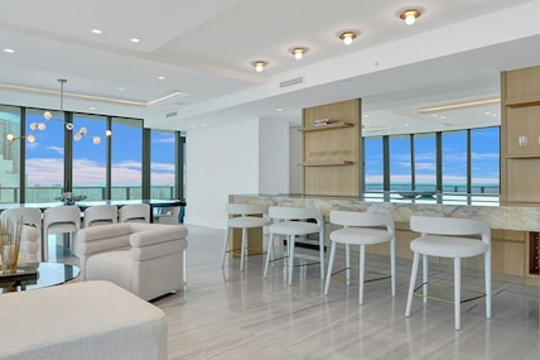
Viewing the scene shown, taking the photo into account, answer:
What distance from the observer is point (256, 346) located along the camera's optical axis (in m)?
2.70

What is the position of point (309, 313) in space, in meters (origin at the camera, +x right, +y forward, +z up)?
(0.32, 3.41, -1.12)

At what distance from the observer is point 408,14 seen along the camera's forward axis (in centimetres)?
408

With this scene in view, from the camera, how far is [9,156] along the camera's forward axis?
26.2 ft

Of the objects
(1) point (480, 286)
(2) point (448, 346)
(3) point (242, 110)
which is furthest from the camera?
(3) point (242, 110)

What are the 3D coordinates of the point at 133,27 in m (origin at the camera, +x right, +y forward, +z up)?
(-1.41, 3.98, 1.56)

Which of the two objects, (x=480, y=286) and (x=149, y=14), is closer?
(x=149, y=14)

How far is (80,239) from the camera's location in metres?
3.81

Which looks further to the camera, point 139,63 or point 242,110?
point 242,110

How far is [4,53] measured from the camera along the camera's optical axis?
14.8 ft

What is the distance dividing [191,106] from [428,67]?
16.0 feet

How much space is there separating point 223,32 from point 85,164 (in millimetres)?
6070

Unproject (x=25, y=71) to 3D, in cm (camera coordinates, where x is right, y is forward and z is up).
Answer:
(-369, 576, 164)

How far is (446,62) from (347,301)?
2941 mm

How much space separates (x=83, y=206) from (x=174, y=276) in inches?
99.2

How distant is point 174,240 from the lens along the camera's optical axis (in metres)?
3.85

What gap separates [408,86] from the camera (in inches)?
234

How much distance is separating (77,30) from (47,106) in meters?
4.92

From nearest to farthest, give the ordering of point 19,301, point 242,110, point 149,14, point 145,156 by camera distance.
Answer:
point 19,301
point 149,14
point 242,110
point 145,156

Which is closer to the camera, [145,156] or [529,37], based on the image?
[529,37]

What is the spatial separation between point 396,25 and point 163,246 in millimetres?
3373

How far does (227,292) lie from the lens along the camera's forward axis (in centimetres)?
400

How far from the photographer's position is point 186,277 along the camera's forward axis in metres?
4.61
